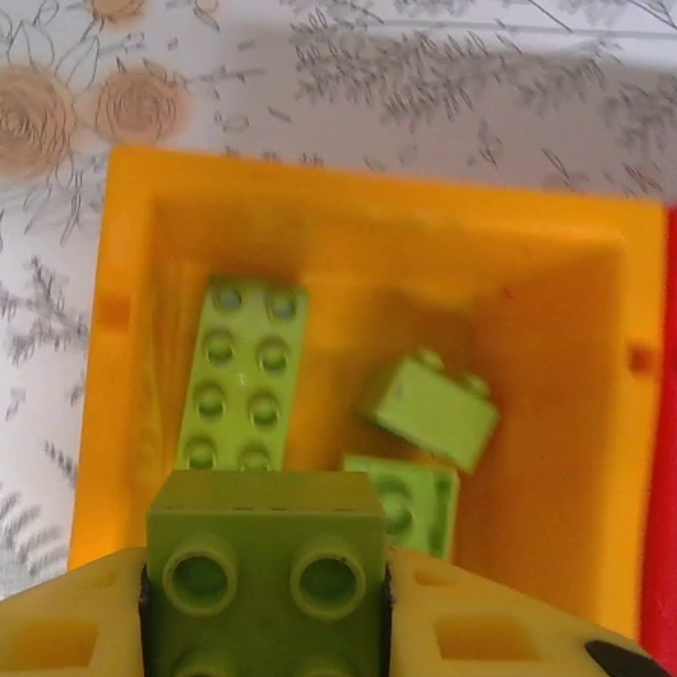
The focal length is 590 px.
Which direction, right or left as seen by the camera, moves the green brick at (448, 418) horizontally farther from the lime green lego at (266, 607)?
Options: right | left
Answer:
right
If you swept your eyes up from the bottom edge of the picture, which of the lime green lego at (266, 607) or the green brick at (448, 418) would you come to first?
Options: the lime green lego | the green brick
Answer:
the lime green lego
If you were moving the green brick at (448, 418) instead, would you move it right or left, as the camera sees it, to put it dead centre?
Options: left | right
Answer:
left
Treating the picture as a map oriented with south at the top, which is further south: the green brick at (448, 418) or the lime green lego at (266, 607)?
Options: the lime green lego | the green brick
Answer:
the green brick
